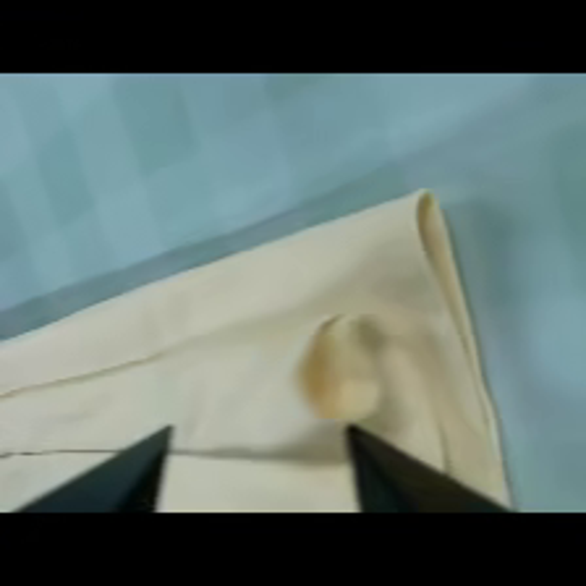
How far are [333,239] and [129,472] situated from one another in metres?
0.10

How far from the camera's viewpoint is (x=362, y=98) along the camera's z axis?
0.608 feet

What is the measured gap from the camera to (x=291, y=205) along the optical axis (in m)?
0.21

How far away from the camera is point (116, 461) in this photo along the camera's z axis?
162 mm

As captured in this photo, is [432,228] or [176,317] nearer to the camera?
[432,228]

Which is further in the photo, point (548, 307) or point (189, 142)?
point (189, 142)

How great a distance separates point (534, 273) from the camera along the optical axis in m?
0.17

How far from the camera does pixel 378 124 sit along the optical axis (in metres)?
0.18

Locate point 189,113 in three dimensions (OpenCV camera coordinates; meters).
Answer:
(-0.025, -0.083, 0.234)

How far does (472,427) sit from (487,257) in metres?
0.06

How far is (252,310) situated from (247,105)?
0.08 metres

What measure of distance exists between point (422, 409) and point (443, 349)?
0.02m

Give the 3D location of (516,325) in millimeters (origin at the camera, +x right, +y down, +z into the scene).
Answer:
(76, 0, 173)

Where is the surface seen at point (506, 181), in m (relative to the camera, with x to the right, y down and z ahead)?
(0.068, -0.039, 0.164)

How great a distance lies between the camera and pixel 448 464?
199mm

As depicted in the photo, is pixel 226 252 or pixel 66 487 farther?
pixel 226 252

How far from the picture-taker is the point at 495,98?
0.16m

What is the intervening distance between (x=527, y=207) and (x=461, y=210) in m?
0.02

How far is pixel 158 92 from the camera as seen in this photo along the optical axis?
0.24 meters

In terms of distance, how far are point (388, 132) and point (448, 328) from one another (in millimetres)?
64

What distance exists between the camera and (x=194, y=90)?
23.0cm
